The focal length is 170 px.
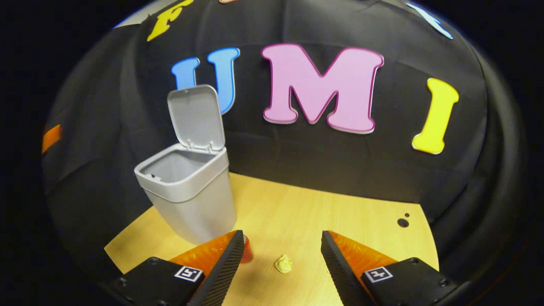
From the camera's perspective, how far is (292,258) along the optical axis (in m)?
0.361

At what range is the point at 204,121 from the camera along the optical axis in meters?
0.379

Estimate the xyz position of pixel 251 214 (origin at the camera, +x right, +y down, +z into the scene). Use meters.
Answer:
(-0.074, 0.243, 0.530)

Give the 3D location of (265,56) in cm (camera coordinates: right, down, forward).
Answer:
(-2.3, -36.1, 44.6)

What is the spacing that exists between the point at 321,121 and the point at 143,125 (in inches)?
33.71

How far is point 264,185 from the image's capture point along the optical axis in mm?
695

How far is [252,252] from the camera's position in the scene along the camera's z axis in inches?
14.39

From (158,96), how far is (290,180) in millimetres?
801

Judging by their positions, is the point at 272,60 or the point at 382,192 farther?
the point at 382,192

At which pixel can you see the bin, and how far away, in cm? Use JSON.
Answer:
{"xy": [189, 195], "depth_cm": 29.0}

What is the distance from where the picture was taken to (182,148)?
0.430m

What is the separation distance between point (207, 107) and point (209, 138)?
92 mm

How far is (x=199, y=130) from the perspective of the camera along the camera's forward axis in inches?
15.79

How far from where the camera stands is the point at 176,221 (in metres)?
0.334

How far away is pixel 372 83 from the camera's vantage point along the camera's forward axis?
0.382 m

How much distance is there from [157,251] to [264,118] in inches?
25.68

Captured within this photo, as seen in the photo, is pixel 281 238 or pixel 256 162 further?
pixel 256 162

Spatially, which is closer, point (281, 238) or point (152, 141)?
point (281, 238)
